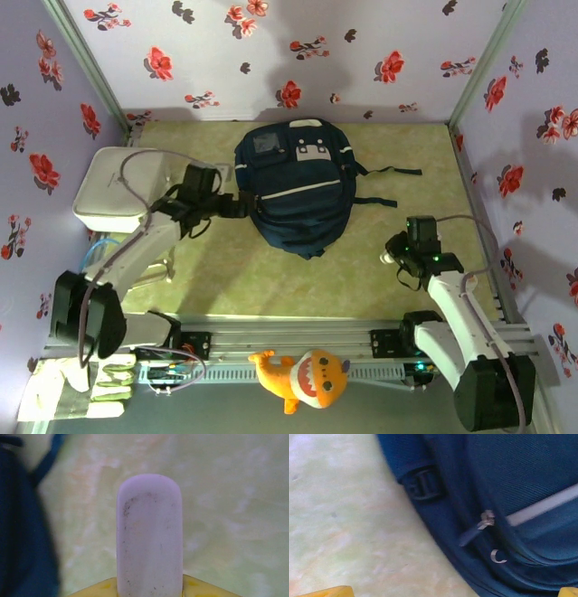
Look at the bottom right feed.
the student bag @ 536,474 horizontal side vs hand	right
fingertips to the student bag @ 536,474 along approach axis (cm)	11.5
